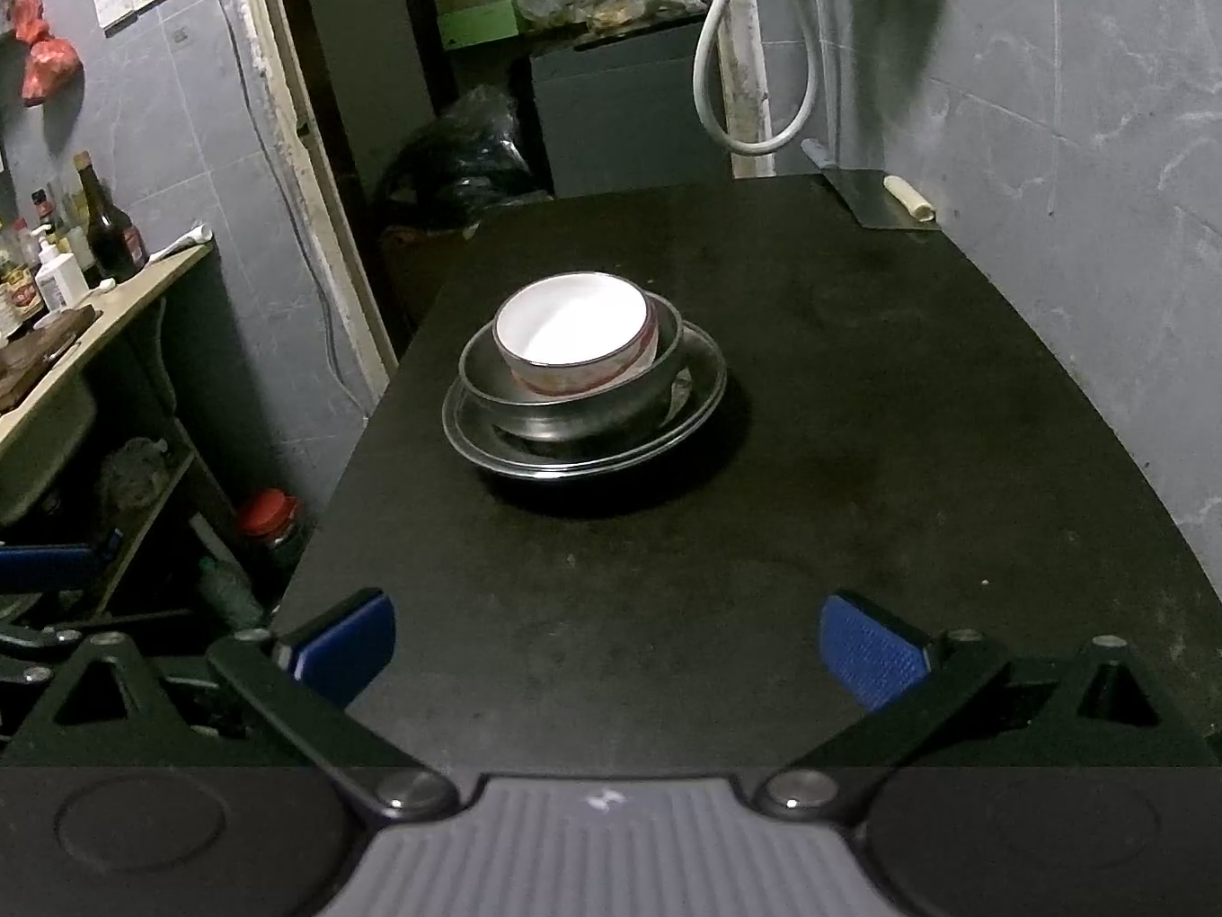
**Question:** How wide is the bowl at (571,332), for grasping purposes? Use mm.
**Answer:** 86mm

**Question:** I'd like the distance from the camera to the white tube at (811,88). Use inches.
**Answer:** 32.2in

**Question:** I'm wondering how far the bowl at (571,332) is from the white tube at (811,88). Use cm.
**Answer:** 69.0cm

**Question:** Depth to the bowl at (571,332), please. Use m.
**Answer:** 0.363m

